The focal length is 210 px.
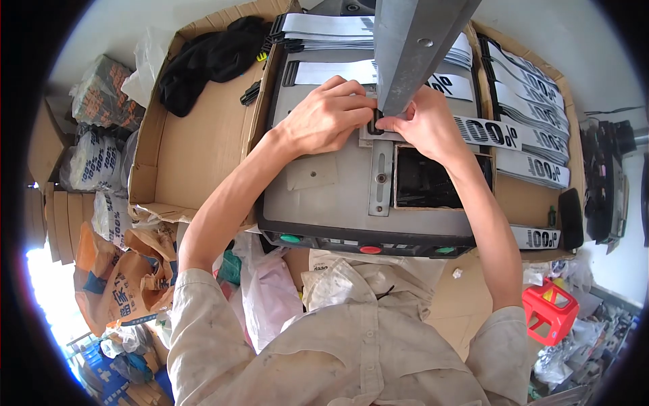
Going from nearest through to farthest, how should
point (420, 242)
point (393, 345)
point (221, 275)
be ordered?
1. point (393, 345)
2. point (420, 242)
3. point (221, 275)

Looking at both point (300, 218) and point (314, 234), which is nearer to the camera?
point (300, 218)

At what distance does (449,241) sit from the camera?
31.4 centimetres

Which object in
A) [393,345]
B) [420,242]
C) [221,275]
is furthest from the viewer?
[221,275]

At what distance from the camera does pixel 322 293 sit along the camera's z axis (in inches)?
17.64

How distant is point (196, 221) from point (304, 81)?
282mm

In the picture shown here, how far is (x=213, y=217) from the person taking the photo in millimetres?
249

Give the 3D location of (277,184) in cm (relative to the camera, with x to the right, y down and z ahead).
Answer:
(-10.2, -2.7, 31.4)

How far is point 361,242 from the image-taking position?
0.347 meters

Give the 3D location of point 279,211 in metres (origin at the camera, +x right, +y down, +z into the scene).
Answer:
(-0.100, 0.016, 0.317)

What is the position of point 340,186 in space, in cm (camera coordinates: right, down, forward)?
(-0.4, -2.3, 31.1)

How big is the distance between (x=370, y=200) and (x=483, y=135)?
237 mm

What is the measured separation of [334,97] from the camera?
23.1 centimetres

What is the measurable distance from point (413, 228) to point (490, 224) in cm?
12.3

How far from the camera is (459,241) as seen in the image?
1.024ft

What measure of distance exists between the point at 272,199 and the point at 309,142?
11.7cm

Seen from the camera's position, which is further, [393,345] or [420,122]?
[393,345]

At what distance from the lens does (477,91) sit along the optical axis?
304 millimetres

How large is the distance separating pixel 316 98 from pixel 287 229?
0.692 ft

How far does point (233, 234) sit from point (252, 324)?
536 mm

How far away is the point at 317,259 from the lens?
0.508 meters

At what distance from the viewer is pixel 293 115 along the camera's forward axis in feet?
0.840

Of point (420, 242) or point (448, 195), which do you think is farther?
point (420, 242)
